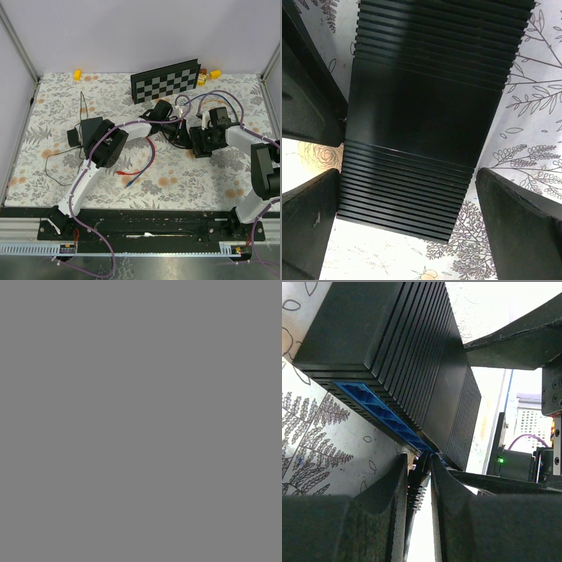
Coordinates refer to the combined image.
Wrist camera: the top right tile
fingertips → the switch at pixel 422,116	1.9 inches
